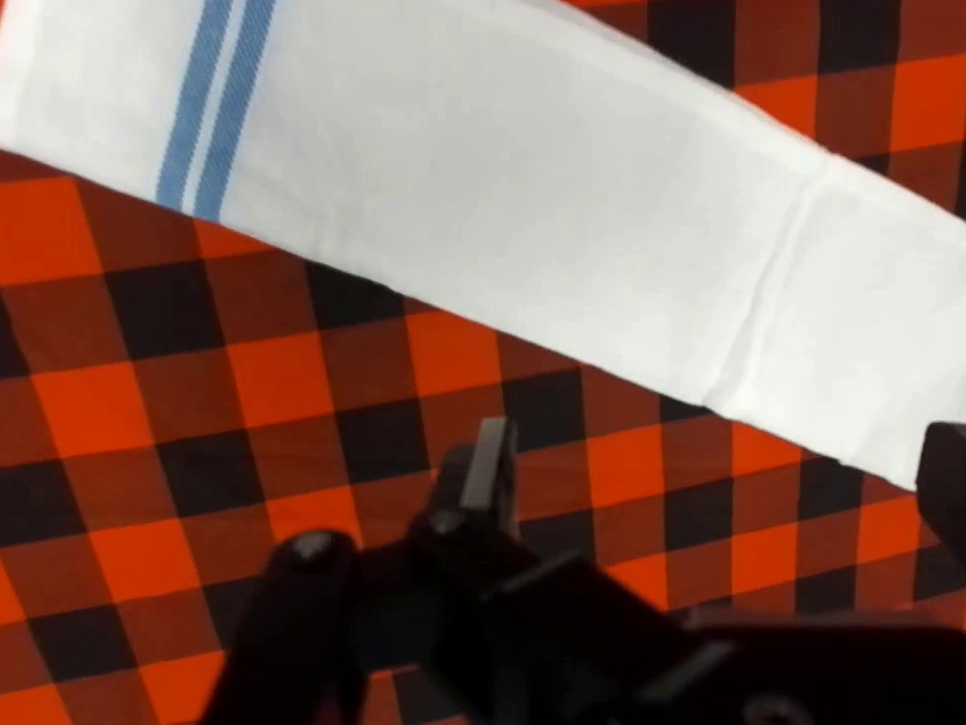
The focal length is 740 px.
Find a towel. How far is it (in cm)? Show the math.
Pixel: (456, 144)
Edges: (567, 355), (675, 65)
Size in pixels = sqrt((675 - 567)^2 + (355 - 65)^2) = 309 px
True size ≈ 14.0 cm
Distance = focal length * true size / size in pixels = 740 * 14.0 / 309 = 33.5 cm
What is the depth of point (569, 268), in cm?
34.4
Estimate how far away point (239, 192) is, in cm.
30.8
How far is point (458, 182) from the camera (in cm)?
32.2
